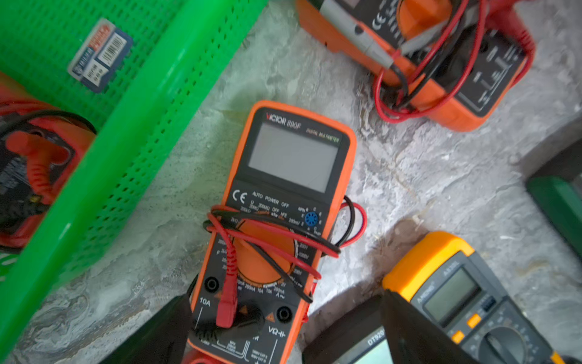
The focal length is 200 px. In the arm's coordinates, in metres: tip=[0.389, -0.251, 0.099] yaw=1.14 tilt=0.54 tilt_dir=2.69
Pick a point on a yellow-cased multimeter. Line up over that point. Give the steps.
Yellow-cased multimeter: pixel (454, 293)
Going straight down, the gripper lands at: (285, 276)
Error right in the image ≈ 0.123 m
Error up in the image ≈ -0.019 m
Image right, in the arm's axes = (cos(yaw), sin(yaw)) = (cos(1.14), sin(1.14)) = (0.418, 0.909)
Image up, in the arm's axes = (-sin(yaw), cos(yaw)) = (-0.909, 0.418)
Move = error right × image right + error up × image up = 0.123 × (0.418, 0.909) + (-0.019) × (-0.909, 0.418) = (0.069, 0.104) m
New position = tip + move = (0.389, -0.251) + (0.069, 0.104) = (0.458, -0.147) m
Distance to move = √(0.069² + 0.104²) = 0.125 m
Lined up before moving (within 0.02 m)? 0.125 ≥ 0.02, so no
